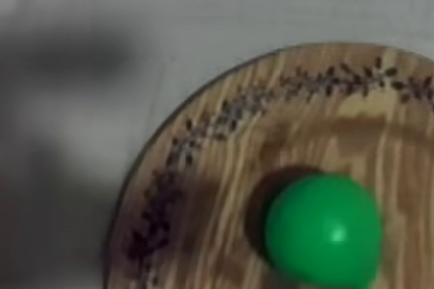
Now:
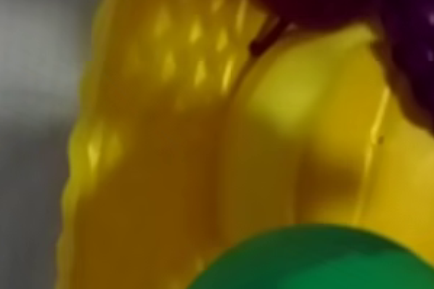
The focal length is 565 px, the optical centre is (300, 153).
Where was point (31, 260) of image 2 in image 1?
out of view
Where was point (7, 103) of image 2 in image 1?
out of view
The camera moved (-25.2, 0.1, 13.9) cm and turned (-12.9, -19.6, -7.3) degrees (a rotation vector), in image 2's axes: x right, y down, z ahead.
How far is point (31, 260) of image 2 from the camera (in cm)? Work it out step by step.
Match in image 1: out of view, so can't triangulate
Estimated depth ≈ 29.3 cm
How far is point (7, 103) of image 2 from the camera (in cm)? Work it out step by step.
Match in image 1: out of view, so can't triangulate
Estimated depth ≈ 28.0 cm
